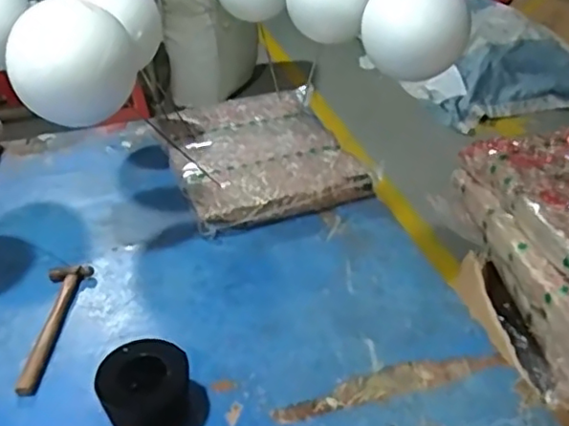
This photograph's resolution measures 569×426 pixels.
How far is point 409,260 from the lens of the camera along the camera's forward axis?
110.3 cm

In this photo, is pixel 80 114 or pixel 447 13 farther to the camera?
pixel 447 13

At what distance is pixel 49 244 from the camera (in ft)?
3.986

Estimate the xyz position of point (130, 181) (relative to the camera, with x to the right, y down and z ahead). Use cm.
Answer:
(-35.2, -7.1, 141.3)

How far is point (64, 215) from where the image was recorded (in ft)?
4.350

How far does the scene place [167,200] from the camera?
4.323 feet

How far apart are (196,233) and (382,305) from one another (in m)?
0.407

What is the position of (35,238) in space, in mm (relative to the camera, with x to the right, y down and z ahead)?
(-507, 52, 1251)

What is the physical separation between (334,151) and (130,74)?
0.498 m

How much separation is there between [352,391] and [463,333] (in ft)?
0.641

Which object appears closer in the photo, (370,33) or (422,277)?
(422,277)

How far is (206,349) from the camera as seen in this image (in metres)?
0.935

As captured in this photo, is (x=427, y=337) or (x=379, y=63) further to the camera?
(x=379, y=63)

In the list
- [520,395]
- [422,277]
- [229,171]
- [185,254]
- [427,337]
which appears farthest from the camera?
[229,171]

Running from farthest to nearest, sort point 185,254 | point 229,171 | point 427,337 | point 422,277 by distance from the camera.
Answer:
point 229,171, point 185,254, point 422,277, point 427,337

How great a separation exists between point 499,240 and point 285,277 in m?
0.366

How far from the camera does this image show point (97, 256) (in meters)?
1.161

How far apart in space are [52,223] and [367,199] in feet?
2.170

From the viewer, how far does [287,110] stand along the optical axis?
159.1 cm

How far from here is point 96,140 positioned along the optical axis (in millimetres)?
1603

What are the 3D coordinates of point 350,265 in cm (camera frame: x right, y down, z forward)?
(11.6, 9.2, 110.1)

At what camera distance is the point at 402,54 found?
121.8cm

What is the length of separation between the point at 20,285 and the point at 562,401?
0.885 metres
